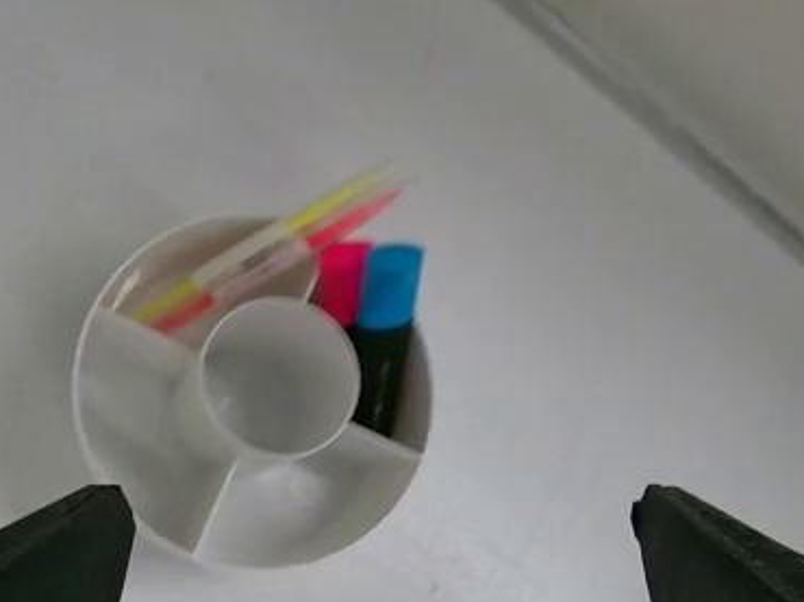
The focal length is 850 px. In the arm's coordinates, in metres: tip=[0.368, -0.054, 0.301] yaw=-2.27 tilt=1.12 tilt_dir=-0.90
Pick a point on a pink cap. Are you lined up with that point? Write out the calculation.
Pink cap: at (346, 257)
Spot straight below the gripper: (206, 544)
Error right in the picture ≈ 0.049 m
Error up in the picture ≈ 0.117 m
Picture right, in the arm's axes = (cos(yaw), sin(yaw)) = (cos(-2.27), sin(-2.27)) = (-0.644, -0.765)
Picture up, in the arm's axes = (-sin(yaw), cos(yaw)) = (0.765, -0.644)
Move = error right × picture right + error up × picture up = 0.049 × (-0.644, -0.765) + 0.117 × (0.765, -0.644) = (0.058, -0.113) m
Target = tip + move = (0.368, -0.054) + (0.058, -0.113) = (0.426, -0.167) m
Distance to move = √(0.058² + (-0.113)²) = 0.127 m
Lined up (within 0.02 m)? 0.127 ≥ 0.02, so no
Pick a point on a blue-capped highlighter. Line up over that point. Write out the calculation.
Blue-capped highlighter: at (383, 327)
Spot straight below the gripper: (206, 544)
Error right in the picture ≈ 0.068 m
Error up in the picture ≈ 0.091 m
Picture right, in the arm's axes = (cos(yaw), sin(yaw)) = (cos(-2.27), sin(-2.27)) = (-0.644, -0.765)
Picture up, in the arm's axes = (-sin(yaw), cos(yaw)) = (0.765, -0.644)
Move = error right × picture right + error up × picture up = 0.068 × (-0.644, -0.765) + 0.091 × (0.765, -0.644) = (0.026, -0.111) m
Target = tip + move = (0.368, -0.054) + (0.026, -0.111) = (0.394, -0.165) m
Distance to move = √(0.026² + (-0.111)²) = 0.114 m
Lined up to begin with (within 0.02 m)? 0.114 ≥ 0.02, so no
